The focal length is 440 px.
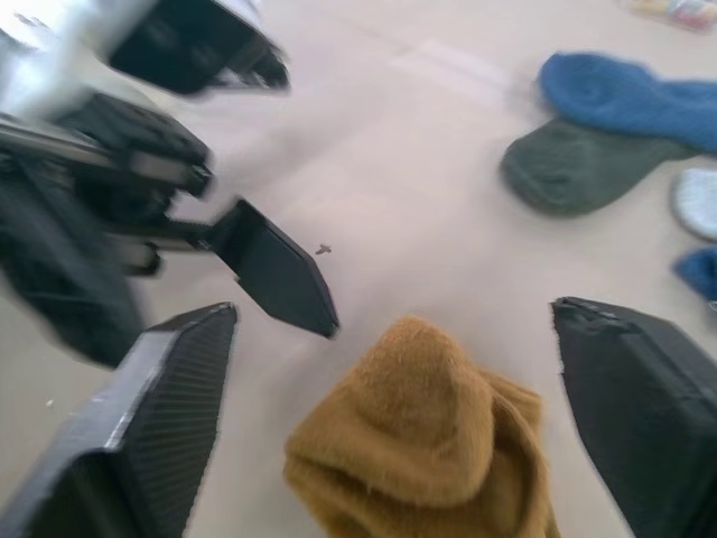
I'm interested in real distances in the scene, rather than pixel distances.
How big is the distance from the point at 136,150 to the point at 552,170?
225 millimetres

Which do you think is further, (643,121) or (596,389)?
(643,121)

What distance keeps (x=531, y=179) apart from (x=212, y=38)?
0.637ft

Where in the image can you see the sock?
(426,471)

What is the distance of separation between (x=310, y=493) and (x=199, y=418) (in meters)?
0.08

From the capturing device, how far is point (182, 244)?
177 millimetres

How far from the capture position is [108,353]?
0.10 metres

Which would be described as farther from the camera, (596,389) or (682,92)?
(682,92)

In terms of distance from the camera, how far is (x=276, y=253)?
169mm

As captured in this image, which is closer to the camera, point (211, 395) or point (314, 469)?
point (211, 395)

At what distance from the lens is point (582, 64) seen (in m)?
0.30

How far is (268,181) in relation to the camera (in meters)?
0.26

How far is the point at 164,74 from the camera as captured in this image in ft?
0.50

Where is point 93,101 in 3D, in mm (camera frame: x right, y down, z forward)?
(-80, -52, 134)

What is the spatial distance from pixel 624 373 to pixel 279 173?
0.732ft

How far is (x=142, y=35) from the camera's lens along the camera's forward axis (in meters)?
0.14

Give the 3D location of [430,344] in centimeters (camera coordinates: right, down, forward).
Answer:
(2.7, 2.6, 15.4)

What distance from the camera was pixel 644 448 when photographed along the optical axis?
2.65 inches
